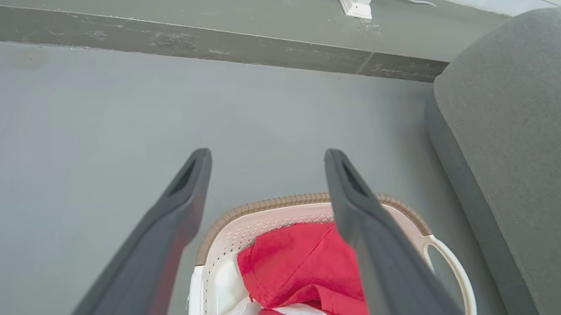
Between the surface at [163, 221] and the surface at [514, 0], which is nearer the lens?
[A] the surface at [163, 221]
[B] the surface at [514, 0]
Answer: [A] the surface at [163, 221]
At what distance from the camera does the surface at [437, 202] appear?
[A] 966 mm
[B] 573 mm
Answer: [B] 573 mm
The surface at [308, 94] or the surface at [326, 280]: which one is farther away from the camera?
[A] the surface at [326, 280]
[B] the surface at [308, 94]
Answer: [B] the surface at [308, 94]
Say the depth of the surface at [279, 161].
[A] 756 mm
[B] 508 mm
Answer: [B] 508 mm
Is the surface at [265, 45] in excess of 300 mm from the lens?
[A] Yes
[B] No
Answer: [A] Yes
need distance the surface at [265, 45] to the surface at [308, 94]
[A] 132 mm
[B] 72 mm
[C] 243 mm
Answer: [A] 132 mm
